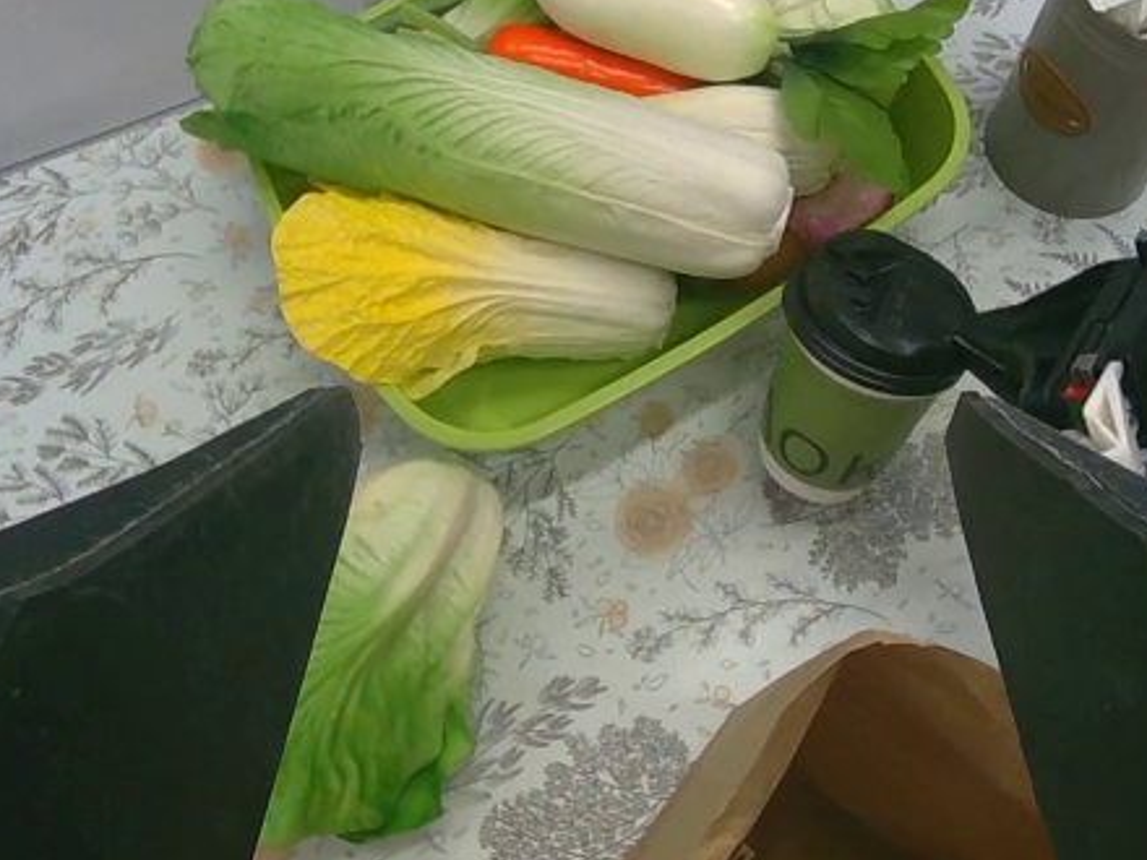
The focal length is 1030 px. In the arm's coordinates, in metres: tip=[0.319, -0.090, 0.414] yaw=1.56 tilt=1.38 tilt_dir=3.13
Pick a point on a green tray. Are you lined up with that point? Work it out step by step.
Green tray: pixel (512, 402)
Where the gripper would land, going straight down: (643, 720)
Offset right in the image ≈ -0.074 m
Offset up in the image ≈ 0.156 m
Image right, in the arm's axes = (cos(yaw), sin(yaw)) = (cos(1.56), sin(1.56)) = (0.011, 1.000)
Image up, in the arm's axes = (-sin(yaw), cos(yaw)) = (-1.000, 0.011)
Move = offset right · image right + offset up · image up = -0.074 · (0.011, 1.000) + 0.156 · (-1.000, 0.011) = (-0.157, -0.072) m
Goal = tip + move = (0.319, -0.090) + (-0.157, -0.072) = (0.162, -0.162) m
Distance to move = √((-0.157)² + (-0.072)²) = 0.173 m
Lined up (within 0.02 m)? 0.173 ≥ 0.02, so no
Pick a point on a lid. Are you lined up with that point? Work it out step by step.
Lid: pixel (871, 303)
Where the gripper would land, going straight down: (643, 720)
Offset right in the image ≈ 0.094 m
Offset up in the image ≈ 0.153 m
Image right, in the arm's axes = (cos(yaw), sin(yaw)) = (cos(1.56), sin(1.56)) = (0.011, 1.000)
Image up, in the arm's axes = (-sin(yaw), cos(yaw)) = (-1.000, 0.011)
Move = offset right · image right + offset up · image up = 0.094 · (0.011, 1.000) + 0.153 · (-1.000, 0.011) = (-0.152, 0.096) m
Goal = tip + move = (0.319, -0.090) + (-0.152, 0.096) = (0.167, 0.006) m
Distance to move = √((-0.152)² + 0.096²) = 0.180 m
Lined up (within 0.02 m)? 0.180 ≥ 0.02, so no
